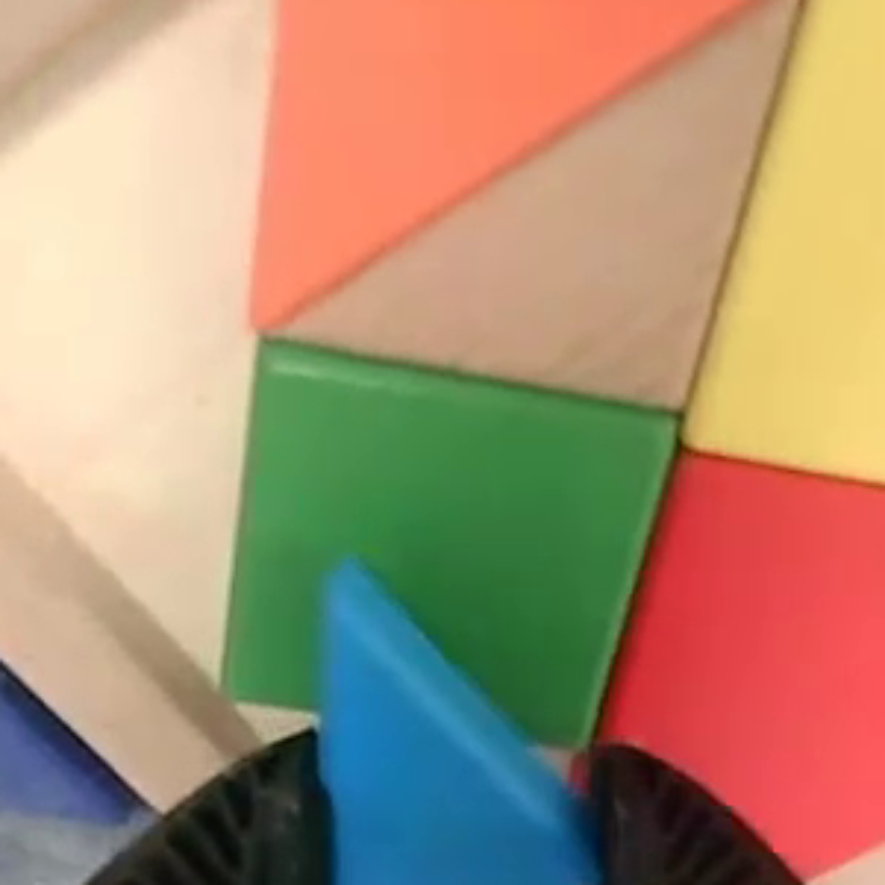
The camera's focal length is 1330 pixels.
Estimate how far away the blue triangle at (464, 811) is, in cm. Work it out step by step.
Real size ≈ 2.1 cm
Opposite edges: (331, 808), (584, 814)
Size in pixels = √((584 − 331)² + (814 − 808)²) = 253 px
Distance = focal length × real size ÷ size in pixels = 1330 × 2.1 ÷ 253 = 11.0 cm
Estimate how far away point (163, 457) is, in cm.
12.4
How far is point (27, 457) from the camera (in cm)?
12.3
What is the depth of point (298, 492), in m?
0.120
